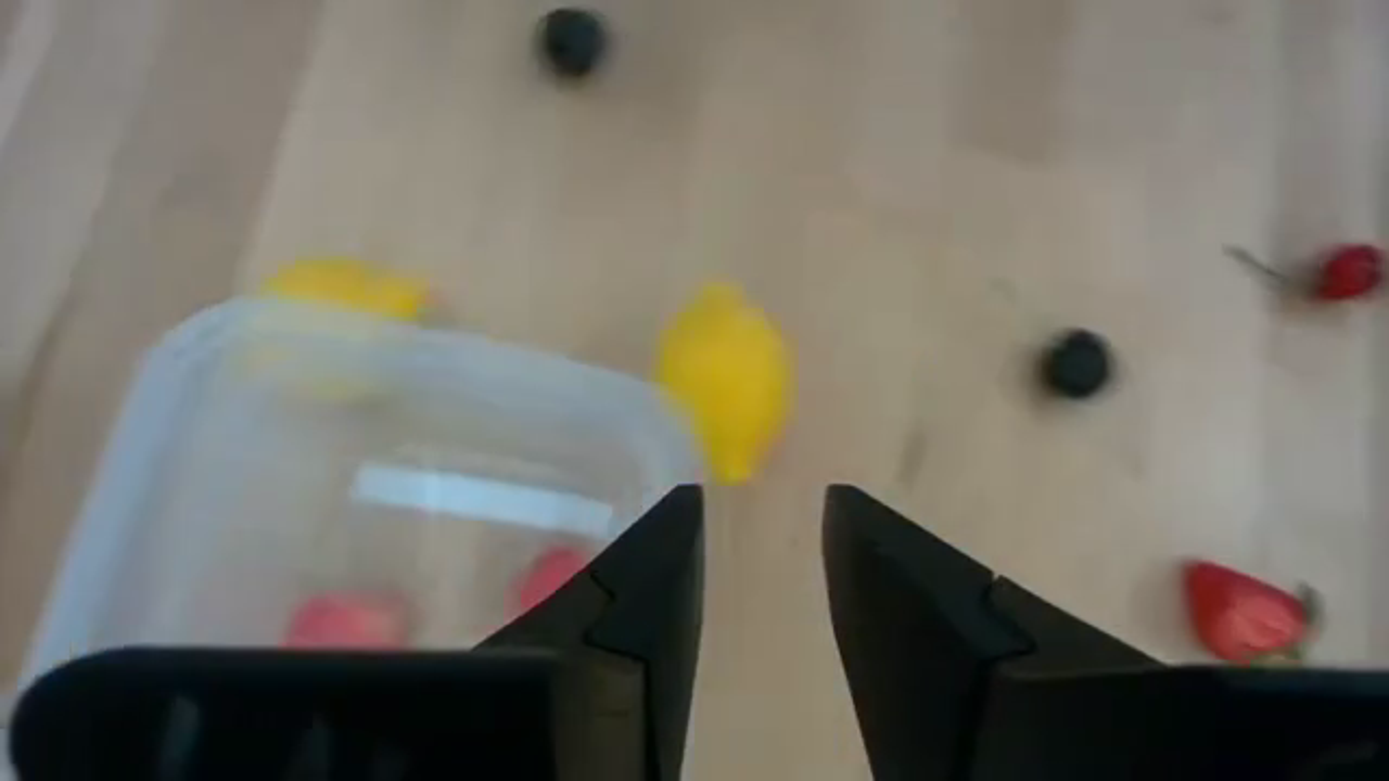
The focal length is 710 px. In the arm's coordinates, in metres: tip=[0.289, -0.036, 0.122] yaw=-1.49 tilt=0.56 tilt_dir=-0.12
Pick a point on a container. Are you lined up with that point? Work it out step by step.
Container: at (359, 465)
Spot straight below the gripper: (687, 532)
Error right in the image ≈ -0.105 m
Error up in the image ≈ 0.022 m
Image right, in the arm's axes = (cos(yaw), sin(yaw)) = (cos(-1.49), sin(-1.49)) = (0.081, -0.997)
Image up, in the arm's axes = (-sin(yaw), cos(yaw)) = (0.997, 0.081)
Move = error right × image right + error up × image up = -0.105 × (0.081, -0.997) + 0.022 × (0.997, 0.081) = (0.013, 0.106) m
Goal = tip + move = (0.289, -0.036) + (0.013, 0.106) = (0.302, 0.070) m
Distance to move = √(0.013² + 0.106²) = 0.107 m
Lined up (within 0.02 m)? 0.107 ≥ 0.02, so no
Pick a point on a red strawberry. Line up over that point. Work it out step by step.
Red strawberry: at (1251, 621)
Spot straight below the gripper: (687, 532)
Error right in the image ≈ 0.187 m
Error up in the image ≈ -0.029 m
Image right, in the arm's axes = (cos(yaw), sin(yaw)) = (cos(-1.49), sin(-1.49)) = (0.081, -0.997)
Image up, in the arm's axes = (-sin(yaw), cos(yaw)) = (0.997, 0.081)
Move = error right × image right + error up × image up = 0.187 × (0.081, -0.997) + (-0.029) × (0.997, 0.081) = (-0.014, -0.189) m
Goal = tip + move = (0.289, -0.036) + (-0.014, -0.189) = (0.275, -0.225) m
Distance to move = √((-0.014)² + (-0.189)²) = 0.190 m
Already lined up (within 0.02 m)? 0.190 ≥ 0.02, so no
